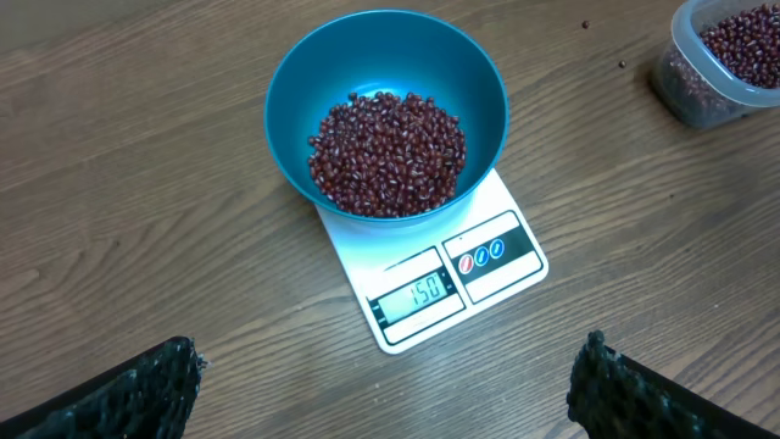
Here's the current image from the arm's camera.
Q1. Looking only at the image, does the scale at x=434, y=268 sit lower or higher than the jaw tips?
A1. In the image, the scale at x=434, y=268 appears higher than the jaw tips.

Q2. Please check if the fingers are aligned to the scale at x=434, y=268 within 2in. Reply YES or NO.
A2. NO

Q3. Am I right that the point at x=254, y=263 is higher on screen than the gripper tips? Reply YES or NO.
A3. YES.

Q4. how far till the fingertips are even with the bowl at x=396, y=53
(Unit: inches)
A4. About 11.2in along the axis.

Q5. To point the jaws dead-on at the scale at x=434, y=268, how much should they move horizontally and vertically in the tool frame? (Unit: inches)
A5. Go 1.4in to the right and 4.1in down.

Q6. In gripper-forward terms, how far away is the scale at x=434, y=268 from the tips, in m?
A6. 0.199m or so.

